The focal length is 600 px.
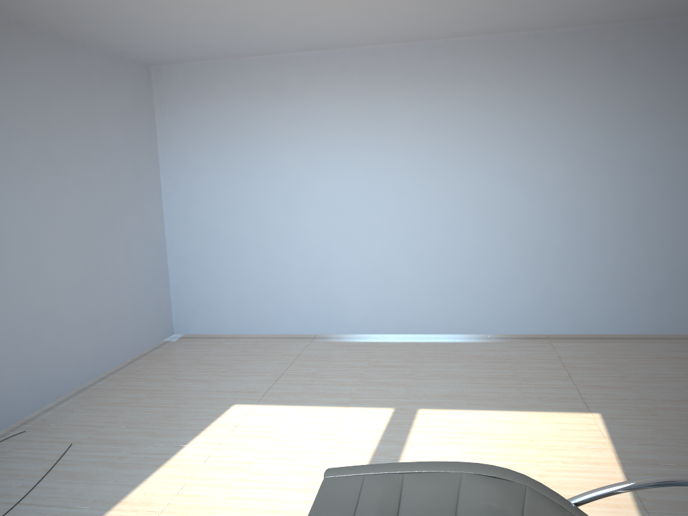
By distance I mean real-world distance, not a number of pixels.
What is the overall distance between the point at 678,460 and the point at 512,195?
9.87 feet

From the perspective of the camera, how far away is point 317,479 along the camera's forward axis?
3309 mm

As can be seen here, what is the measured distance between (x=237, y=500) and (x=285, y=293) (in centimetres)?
332

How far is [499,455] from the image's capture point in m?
3.49

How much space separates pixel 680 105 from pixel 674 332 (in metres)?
2.11

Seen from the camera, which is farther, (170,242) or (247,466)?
(170,242)

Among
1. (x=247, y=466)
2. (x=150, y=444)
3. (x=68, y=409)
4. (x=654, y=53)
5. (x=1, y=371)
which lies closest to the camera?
(x=247, y=466)

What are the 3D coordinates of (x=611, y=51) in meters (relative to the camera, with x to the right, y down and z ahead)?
(2.44, -1.89, 5.44)

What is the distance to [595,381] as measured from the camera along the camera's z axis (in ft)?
15.1

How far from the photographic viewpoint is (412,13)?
477 cm

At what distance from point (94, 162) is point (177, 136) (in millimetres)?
1238

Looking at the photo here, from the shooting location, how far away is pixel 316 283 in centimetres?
625

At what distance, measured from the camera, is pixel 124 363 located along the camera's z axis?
5.65 m

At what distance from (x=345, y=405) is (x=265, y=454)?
0.89 metres

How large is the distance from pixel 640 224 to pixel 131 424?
15.6 ft

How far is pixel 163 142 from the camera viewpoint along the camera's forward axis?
6355 mm

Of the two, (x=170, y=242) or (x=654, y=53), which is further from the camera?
(x=170, y=242)

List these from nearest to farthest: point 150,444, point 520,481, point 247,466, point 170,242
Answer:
point 520,481
point 247,466
point 150,444
point 170,242

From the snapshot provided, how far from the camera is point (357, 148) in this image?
5984 millimetres

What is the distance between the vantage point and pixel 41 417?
14.6 ft

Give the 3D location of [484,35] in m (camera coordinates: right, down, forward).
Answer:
(1.32, -2.10, 5.62)

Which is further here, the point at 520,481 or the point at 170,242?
the point at 170,242

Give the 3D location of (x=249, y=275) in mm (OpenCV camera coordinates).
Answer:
(-1011, 191, 6379)
